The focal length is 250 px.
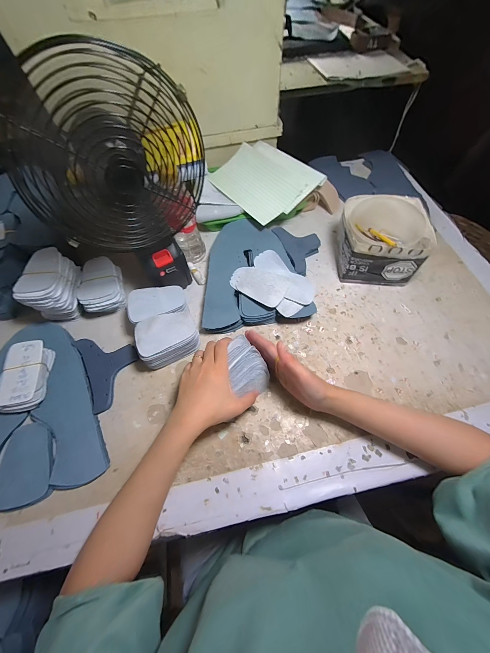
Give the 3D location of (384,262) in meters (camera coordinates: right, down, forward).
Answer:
(0.245, -0.111, 0.442)

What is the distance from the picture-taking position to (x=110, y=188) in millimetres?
287

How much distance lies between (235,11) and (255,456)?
0.715 m

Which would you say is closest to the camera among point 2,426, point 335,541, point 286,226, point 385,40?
point 335,541

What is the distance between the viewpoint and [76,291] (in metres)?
0.450

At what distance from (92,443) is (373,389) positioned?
1.453ft

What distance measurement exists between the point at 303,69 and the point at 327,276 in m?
0.600

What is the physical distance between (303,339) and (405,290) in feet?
0.770

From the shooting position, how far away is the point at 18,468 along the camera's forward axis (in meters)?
0.363

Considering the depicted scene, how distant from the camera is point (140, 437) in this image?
38.1cm

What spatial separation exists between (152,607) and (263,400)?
0.255 m

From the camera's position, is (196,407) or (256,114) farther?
(256,114)

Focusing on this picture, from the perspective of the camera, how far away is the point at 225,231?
0.535m

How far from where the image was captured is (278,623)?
0.642 ft

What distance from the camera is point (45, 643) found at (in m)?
0.230

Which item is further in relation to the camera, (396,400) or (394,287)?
(394,287)

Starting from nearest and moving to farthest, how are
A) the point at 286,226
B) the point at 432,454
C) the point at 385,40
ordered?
the point at 432,454 → the point at 286,226 → the point at 385,40

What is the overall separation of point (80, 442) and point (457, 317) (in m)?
0.663

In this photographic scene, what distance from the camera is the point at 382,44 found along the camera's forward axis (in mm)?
699

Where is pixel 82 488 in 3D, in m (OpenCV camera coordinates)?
(-0.227, 0.227, 0.353)

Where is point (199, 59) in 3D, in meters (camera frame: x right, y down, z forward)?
(-0.082, -0.485, 0.459)

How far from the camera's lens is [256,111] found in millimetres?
547

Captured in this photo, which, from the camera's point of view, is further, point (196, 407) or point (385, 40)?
point (385, 40)
